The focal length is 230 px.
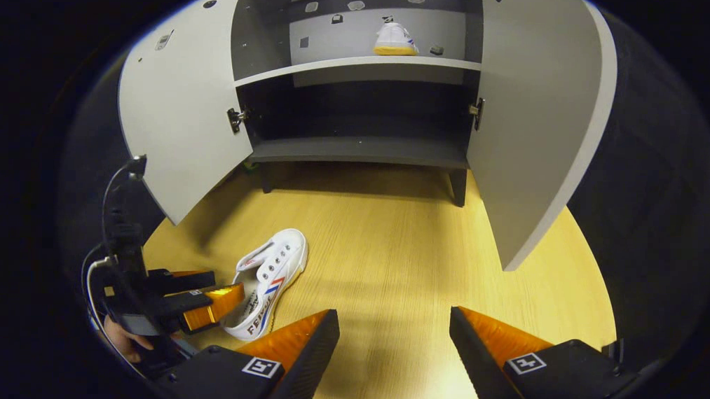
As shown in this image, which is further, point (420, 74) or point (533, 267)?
point (420, 74)

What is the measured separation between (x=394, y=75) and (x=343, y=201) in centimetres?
43.5

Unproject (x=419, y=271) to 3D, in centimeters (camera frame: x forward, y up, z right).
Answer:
(33.9, -13.4, 10.4)

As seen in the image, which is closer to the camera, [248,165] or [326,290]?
[326,290]

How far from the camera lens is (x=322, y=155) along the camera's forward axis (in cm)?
41.8

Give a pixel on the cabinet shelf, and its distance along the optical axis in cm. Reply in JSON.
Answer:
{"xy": [361, 61], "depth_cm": 29.4}

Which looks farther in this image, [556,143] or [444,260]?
[444,260]

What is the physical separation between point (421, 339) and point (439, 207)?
30.6 cm

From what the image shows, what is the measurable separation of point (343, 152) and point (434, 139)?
0.635 feet

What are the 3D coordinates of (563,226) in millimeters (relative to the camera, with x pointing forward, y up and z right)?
(350, -62, 480)

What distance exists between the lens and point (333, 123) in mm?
565

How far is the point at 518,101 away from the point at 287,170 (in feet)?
1.905

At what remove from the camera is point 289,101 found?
0.588 meters

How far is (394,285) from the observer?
1.068ft

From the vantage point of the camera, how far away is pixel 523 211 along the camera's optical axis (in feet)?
0.533

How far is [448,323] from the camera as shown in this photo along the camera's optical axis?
0.844ft

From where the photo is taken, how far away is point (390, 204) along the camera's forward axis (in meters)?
0.473

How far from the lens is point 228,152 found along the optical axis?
0.385m
